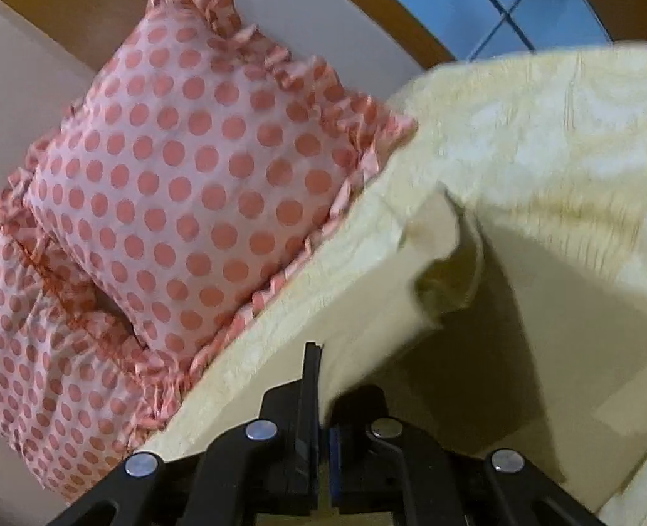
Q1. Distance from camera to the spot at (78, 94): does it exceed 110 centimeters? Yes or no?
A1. no

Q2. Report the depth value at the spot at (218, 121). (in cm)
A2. 38.7 centimeters

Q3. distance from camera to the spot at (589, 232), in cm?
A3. 13.7 centimeters

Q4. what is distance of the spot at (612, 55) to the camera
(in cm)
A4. 17.4 centimeters

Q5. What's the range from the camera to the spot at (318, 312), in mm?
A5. 288 millimeters

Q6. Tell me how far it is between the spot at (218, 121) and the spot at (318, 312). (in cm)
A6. 23.9 centimeters

